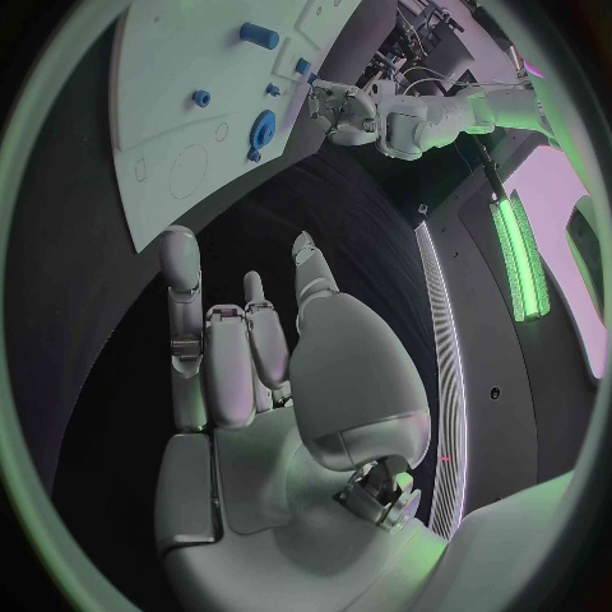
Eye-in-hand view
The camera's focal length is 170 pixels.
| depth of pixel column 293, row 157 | 52.6 centimetres |
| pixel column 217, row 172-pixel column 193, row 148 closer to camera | pixel column 193, row 148 |
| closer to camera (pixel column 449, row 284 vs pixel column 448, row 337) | pixel column 448, row 337 |
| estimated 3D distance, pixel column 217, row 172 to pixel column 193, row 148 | 7.7 centimetres |
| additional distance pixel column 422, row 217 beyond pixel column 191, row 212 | 245.6 centimetres |
